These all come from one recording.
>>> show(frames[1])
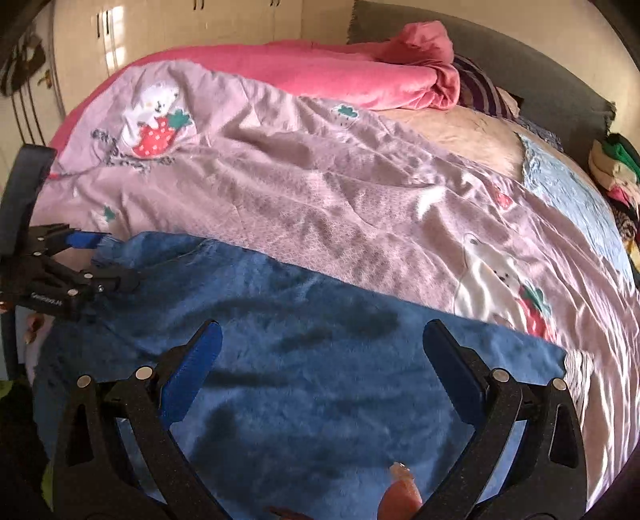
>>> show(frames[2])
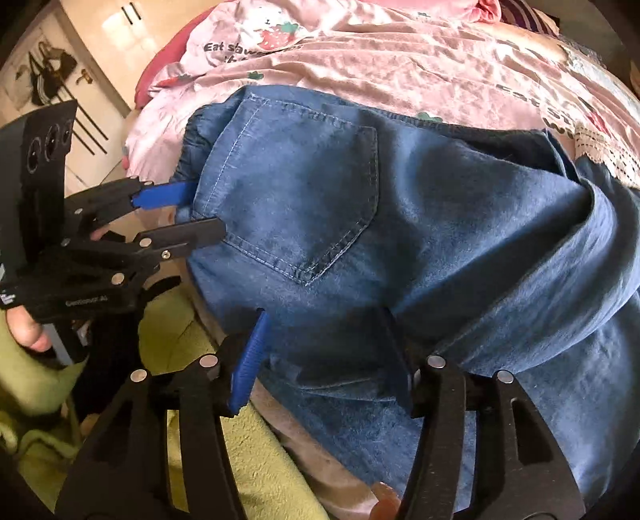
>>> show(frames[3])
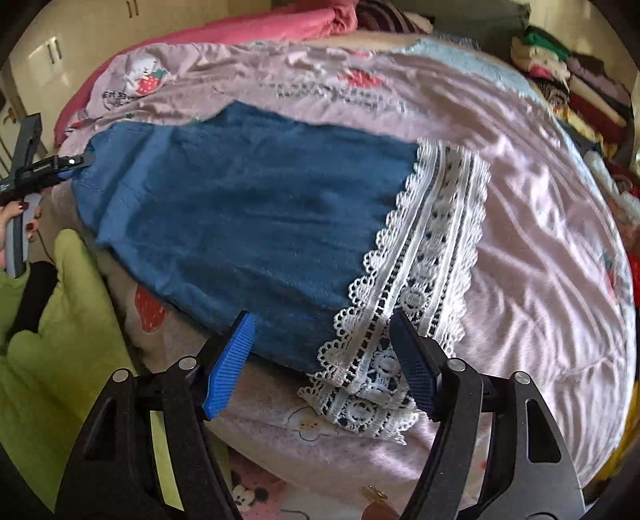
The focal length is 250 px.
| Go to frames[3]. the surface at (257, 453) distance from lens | 4.8in |
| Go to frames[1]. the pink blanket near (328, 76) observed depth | 18.0in |
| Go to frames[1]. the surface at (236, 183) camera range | 10.0in |
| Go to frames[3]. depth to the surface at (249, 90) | 12.9in |
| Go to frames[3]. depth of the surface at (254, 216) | 6.8in |
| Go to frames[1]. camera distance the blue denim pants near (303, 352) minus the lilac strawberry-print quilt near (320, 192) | -4.1in |
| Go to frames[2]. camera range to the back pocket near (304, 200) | 5.5in |
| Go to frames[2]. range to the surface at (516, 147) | 4.2in |
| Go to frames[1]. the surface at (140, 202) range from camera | 9.2in |
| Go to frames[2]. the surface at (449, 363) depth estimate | 2.8in |
